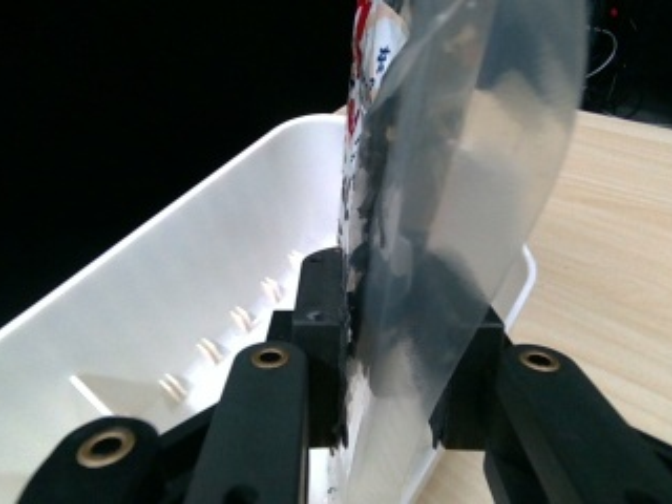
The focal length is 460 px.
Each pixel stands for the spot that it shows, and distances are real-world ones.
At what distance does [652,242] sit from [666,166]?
0.083 meters

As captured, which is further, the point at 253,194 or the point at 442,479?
the point at 253,194

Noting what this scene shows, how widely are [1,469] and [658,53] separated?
175.2 centimetres

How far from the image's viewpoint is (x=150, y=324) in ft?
0.733

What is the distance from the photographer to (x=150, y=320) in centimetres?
22.3

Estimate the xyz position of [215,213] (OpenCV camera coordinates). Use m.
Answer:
(-0.064, -0.021, 0.242)

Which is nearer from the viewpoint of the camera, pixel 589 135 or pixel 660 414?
pixel 660 414

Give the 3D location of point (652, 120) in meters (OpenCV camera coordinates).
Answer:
(1.003, -0.417, 1.449)

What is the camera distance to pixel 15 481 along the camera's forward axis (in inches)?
7.16

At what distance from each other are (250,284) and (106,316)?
8.5cm

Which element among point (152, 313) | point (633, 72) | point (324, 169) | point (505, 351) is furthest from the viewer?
point (633, 72)

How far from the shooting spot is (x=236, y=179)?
249mm

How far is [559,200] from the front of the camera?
30.9 centimetres

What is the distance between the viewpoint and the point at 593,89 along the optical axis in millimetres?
1341

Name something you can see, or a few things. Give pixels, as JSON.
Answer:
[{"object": "bag", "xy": [454, 211]}]

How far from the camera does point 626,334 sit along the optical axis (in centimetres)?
22.9

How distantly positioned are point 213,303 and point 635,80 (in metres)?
1.681

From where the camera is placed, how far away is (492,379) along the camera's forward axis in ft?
0.244
